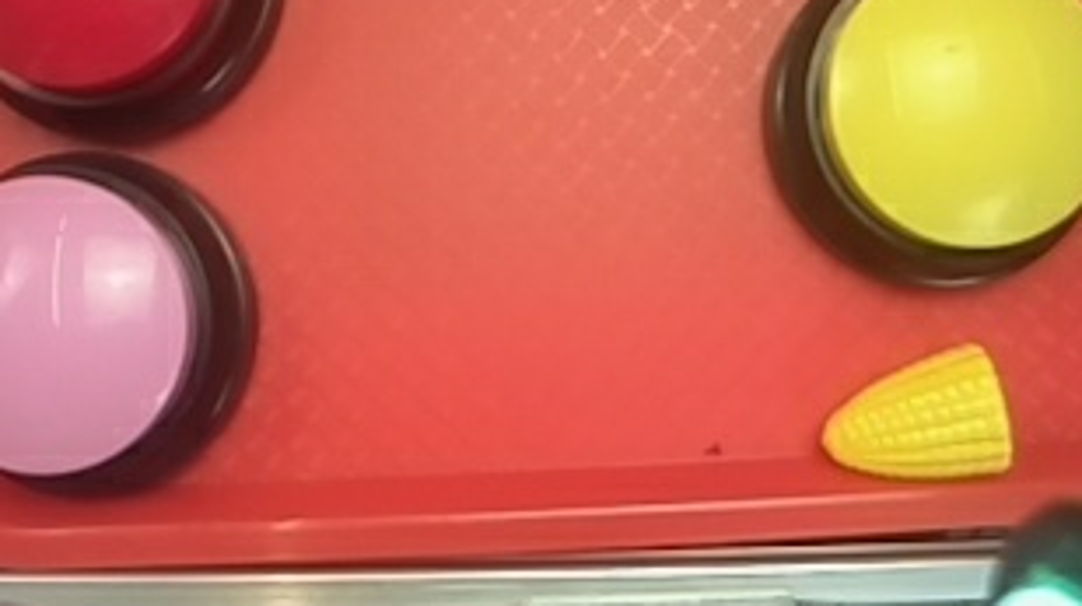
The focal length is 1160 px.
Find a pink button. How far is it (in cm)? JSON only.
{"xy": [61, 320], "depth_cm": 26.2}
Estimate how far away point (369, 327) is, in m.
0.30
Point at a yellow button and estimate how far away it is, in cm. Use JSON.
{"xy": [957, 103], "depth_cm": 27.0}
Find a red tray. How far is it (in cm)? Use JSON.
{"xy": [548, 225], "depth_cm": 30.2}
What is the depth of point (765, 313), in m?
0.30
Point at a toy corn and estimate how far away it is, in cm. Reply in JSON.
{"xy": [929, 422], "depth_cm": 28.7}
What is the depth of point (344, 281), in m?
0.30
